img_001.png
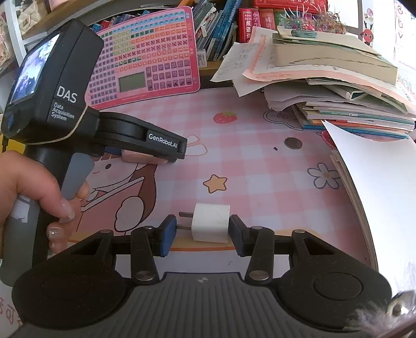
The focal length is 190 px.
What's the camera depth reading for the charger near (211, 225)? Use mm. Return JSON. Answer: {"value_mm": 126}
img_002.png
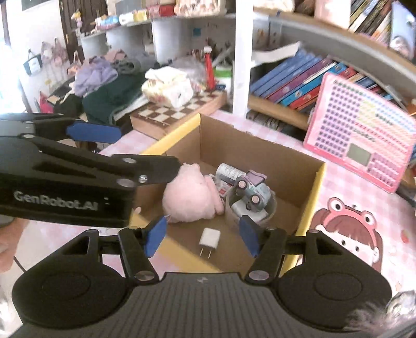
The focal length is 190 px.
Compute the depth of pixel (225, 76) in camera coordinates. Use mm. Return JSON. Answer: {"value_mm": 584}
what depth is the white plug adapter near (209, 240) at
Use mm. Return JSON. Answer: {"value_mm": 271}
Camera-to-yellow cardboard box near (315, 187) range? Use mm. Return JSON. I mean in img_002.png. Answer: {"value_mm": 228}
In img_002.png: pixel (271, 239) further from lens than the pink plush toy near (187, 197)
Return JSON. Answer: {"value": false}
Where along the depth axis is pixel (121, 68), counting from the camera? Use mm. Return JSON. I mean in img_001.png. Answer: {"value_mm": 383}
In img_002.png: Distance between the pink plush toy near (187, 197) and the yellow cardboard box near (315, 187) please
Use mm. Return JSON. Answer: {"value_mm": 181}
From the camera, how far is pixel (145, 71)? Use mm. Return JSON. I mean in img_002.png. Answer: {"value_mm": 579}
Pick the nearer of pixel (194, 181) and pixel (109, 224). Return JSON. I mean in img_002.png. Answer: {"value": "pixel (109, 224)"}
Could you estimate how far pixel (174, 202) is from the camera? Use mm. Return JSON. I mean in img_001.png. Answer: {"value_mm": 196}
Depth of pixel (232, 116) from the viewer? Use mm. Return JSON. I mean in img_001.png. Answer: {"value_mm": 298}
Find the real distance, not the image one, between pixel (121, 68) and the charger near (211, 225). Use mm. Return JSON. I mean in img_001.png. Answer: {"value_mm": 425}
